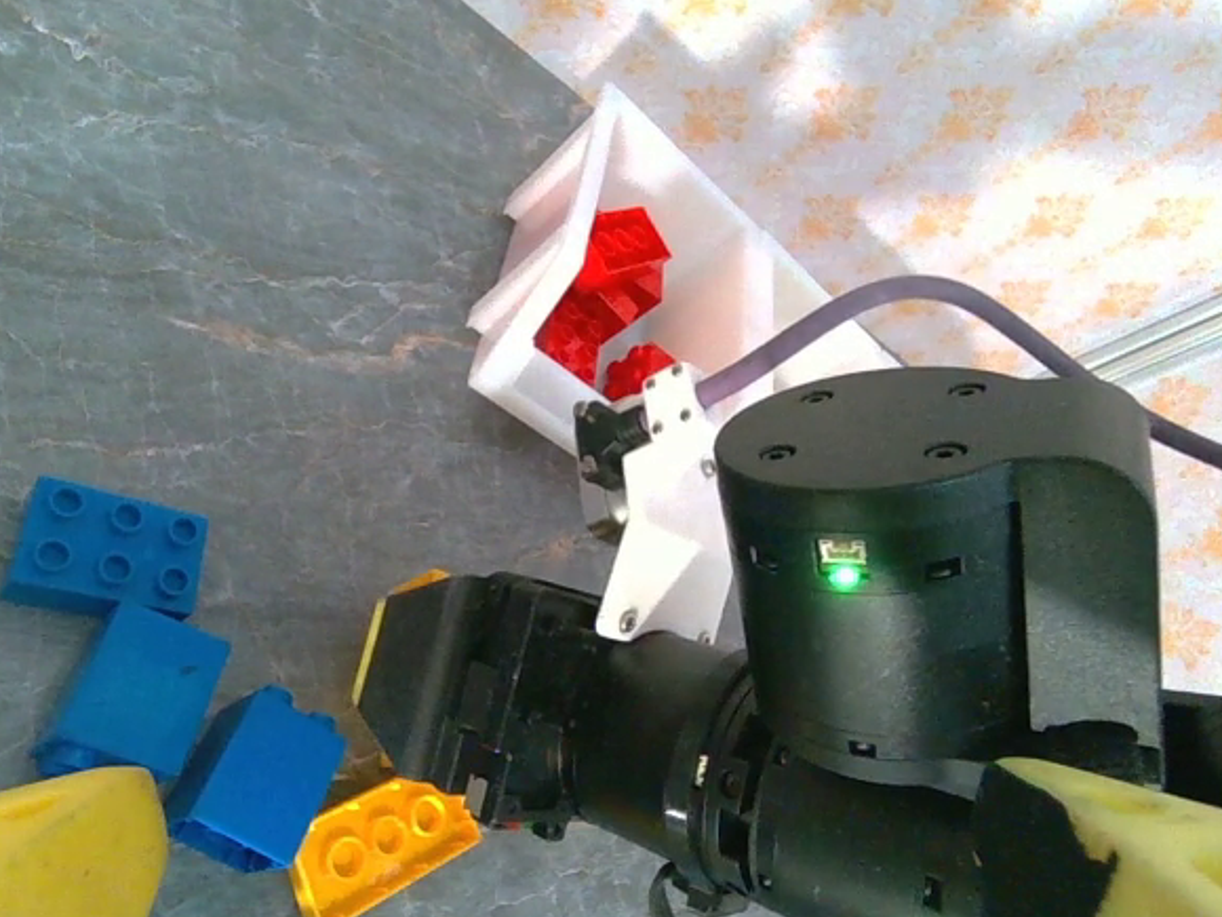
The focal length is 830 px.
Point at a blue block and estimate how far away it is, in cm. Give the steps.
Position in the image: (251, 791)
Edge pixels: (213, 859), (294, 709)
Size in pixels = √((294 − 213)² + (859 − 709)²) = 170 px
Actual size ≈ 4.8 cm
Distance = focal length × actual size / size in pixels = 830 × 4.8 / 170 = 23.4 cm
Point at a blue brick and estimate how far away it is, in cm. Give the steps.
Position in the image: (133, 707)
Edge pixels: (75, 680), (196, 735)
Size in pixels = √((196 − 75)² + (735 − 680)²) = 133 px
Actual size ≈ 3.3 cm
Distance = focal length × actual size / size in pixels = 830 × 3.3 / 133 = 20.6 cm
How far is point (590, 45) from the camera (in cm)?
55.7
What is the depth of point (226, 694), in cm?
26.0
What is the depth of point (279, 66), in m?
0.379
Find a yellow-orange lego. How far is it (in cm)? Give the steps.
Position in the image: (373, 844)
Edge pixels: (348, 802), (400, 889)
Size in pixels = √((400 − 348)² + (889 − 802)²) = 101 px
Actual size ≈ 3.3 cm
Distance = focal length × actual size / size in pixels = 830 × 3.3 / 101 = 27.1 cm
